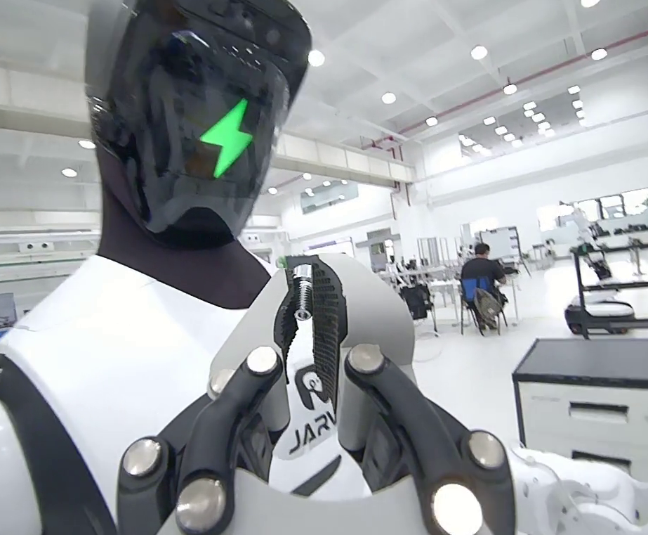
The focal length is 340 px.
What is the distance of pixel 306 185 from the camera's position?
21.396 feet

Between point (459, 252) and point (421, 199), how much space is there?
160.3cm

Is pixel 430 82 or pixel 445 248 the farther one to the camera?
pixel 445 248

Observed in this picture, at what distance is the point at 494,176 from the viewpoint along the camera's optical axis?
20.744 feet

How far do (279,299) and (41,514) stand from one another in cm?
21.6

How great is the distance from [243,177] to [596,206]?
21.672 ft

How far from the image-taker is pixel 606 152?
200.29 inches

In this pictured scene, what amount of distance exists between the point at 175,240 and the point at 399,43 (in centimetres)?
515.0

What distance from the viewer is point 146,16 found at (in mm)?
213

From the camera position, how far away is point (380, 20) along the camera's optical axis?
3988 mm

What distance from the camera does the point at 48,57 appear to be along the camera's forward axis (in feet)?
11.424

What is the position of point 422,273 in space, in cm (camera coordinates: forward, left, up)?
(574.8, -164.3, -10.3)

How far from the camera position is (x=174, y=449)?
0.242ft

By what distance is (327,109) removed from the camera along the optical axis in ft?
18.384

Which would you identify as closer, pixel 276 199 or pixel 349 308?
pixel 349 308

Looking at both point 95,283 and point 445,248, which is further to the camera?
point 445,248

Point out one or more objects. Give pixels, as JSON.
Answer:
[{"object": "little screw", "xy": [300, 285]}]

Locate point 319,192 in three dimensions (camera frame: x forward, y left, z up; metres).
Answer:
(6.744, 0.145, 1.460)
